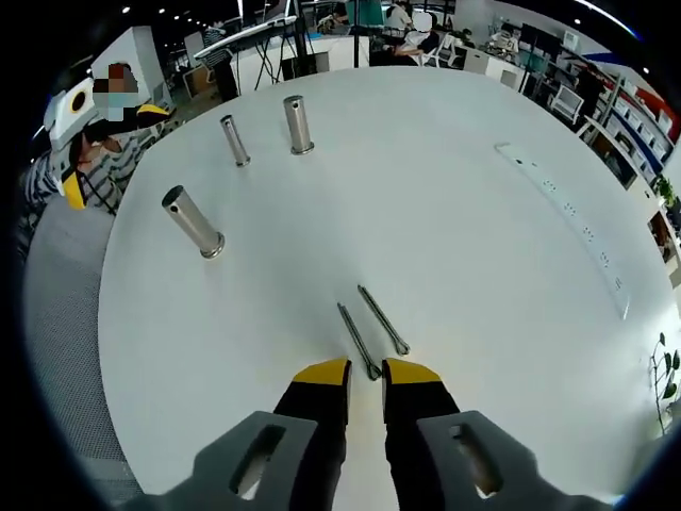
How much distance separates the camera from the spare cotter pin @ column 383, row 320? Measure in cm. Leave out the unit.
13.5
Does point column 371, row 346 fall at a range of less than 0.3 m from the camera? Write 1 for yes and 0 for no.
1
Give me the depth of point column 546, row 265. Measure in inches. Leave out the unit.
6.0
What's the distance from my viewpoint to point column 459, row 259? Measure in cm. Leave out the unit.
15.6
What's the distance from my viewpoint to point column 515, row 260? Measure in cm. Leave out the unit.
15.5
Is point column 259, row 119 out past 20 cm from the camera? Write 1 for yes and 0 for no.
1
